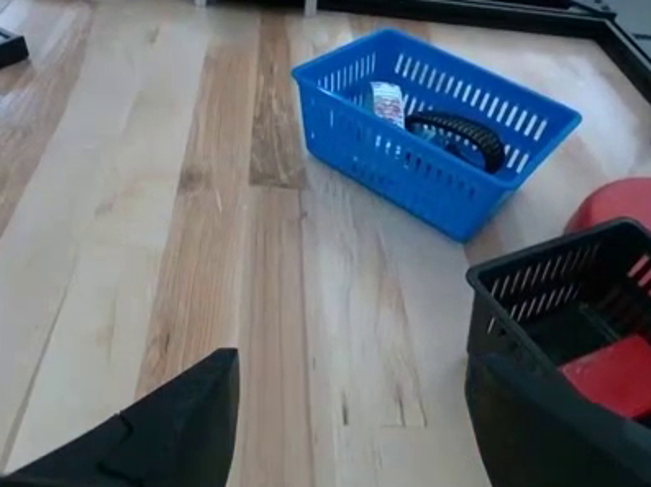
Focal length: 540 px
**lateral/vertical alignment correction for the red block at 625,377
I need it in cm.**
right: 13.9 centimetres / down: 7.3 centimetres

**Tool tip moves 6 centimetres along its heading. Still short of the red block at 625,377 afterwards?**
yes

